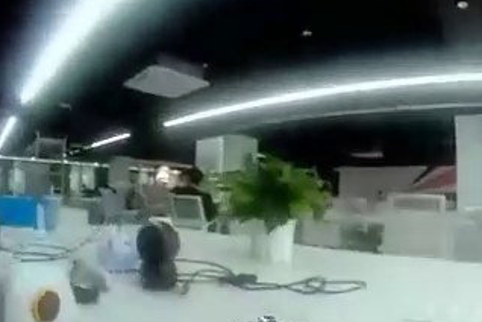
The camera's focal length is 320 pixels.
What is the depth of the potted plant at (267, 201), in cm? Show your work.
Actual size ≈ 25.5 cm
Endpoints: (227, 173), (296, 221)
Size in the image = √((296 − 227)² + (221 − 173)²) = 84 px
Distance = focal length × actual size / size in the image = 320 × 25.5 / 84 = 97.1 cm
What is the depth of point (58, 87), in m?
3.804
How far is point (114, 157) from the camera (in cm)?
488.0
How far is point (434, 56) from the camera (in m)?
3.170
